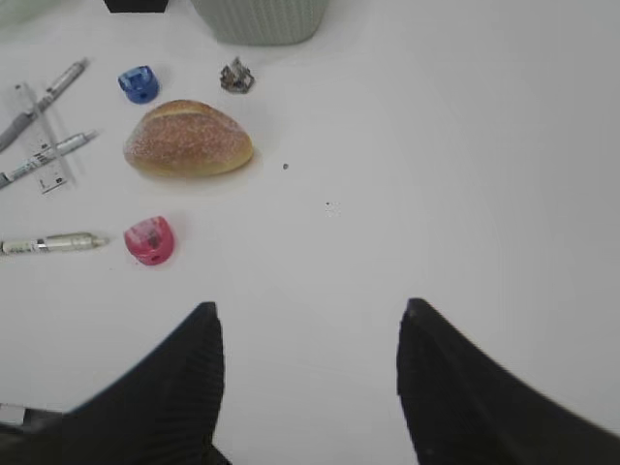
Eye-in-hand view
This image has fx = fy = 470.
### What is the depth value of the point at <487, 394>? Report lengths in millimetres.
76mm or so.

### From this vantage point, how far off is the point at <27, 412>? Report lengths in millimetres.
That's 372mm.

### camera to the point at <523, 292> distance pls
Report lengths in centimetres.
Maybe 37.2cm.

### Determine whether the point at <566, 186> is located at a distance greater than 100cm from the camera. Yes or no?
no

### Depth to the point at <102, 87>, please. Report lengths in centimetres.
It's roughly 52.6cm from the lens.

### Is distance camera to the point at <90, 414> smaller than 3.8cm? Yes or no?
no

